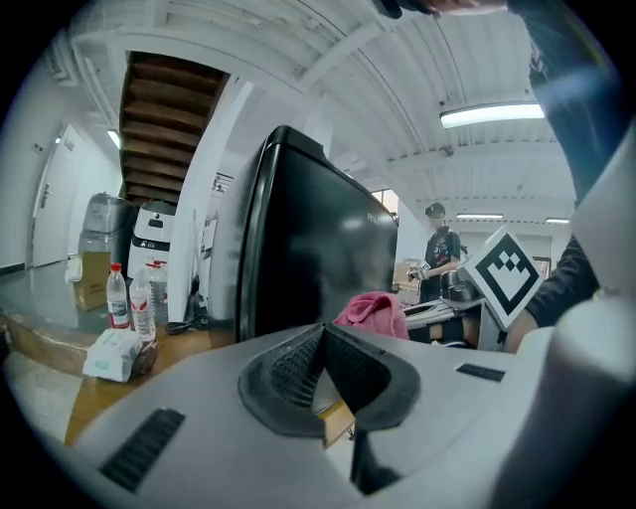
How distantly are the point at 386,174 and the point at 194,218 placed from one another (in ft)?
9.420

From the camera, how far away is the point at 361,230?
0.261 m

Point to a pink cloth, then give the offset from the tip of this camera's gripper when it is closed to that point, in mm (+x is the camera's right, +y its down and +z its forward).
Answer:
[373,315], offset (40, 9, 21)

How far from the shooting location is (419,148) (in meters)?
1.827

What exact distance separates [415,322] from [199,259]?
1559 mm

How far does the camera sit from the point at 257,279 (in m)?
0.147

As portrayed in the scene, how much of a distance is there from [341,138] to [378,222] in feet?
6.625

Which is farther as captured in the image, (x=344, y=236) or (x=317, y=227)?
(x=344, y=236)

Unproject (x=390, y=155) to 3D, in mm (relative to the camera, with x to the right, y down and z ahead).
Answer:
(1158, -1617, 2199)

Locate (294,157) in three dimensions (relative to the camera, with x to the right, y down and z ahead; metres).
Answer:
(-0.032, -0.108, 0.158)

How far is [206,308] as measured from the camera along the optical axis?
109.9 centimetres

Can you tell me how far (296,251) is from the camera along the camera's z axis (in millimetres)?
173

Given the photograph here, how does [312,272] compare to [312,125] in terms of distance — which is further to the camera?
[312,125]

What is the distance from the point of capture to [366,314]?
13.5 centimetres

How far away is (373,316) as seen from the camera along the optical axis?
0.427 ft

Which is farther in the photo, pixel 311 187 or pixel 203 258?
pixel 203 258

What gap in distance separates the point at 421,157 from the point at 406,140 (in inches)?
15.35

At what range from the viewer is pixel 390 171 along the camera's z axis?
2.366m
